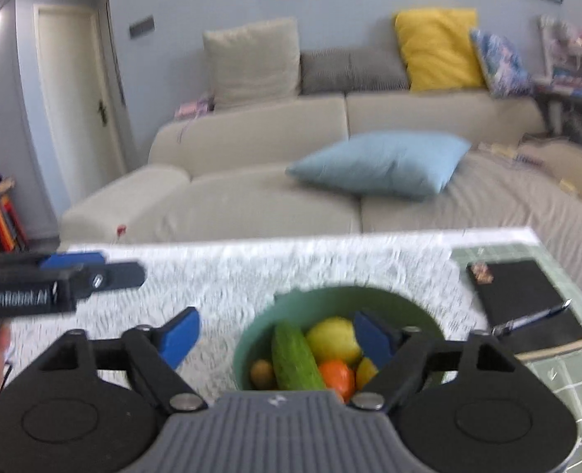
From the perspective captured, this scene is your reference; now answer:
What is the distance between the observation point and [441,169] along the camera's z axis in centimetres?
67.3

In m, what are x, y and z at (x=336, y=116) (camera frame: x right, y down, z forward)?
(0.197, -0.509, 1.236)

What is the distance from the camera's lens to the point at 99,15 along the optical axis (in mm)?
2127

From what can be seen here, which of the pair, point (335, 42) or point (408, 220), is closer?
point (408, 220)

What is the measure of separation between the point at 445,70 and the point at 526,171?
1.948 ft

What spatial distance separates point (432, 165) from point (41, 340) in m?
0.92

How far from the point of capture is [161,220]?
34.37 inches

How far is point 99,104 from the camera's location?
8.098 feet

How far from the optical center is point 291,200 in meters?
0.83

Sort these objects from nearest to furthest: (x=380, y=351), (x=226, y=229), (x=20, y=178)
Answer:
(x=380, y=351)
(x=226, y=229)
(x=20, y=178)

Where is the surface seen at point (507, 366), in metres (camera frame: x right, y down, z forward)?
(0.061, 0.035, 0.065)

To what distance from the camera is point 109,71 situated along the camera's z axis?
2.41 metres

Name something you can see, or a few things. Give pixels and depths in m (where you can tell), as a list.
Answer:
- green bowl (324, 297): 0.345 m
- white lace tablecloth (221, 274)
- black notebook (526, 295): 0.347 m
- cucumber (294, 359): 0.254 m
- pen (531, 318): 0.302 m

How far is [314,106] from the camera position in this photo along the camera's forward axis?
1254 mm

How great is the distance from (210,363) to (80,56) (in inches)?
125.29

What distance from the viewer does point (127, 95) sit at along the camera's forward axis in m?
1.52

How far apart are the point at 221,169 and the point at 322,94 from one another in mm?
571

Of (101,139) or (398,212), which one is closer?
(398,212)
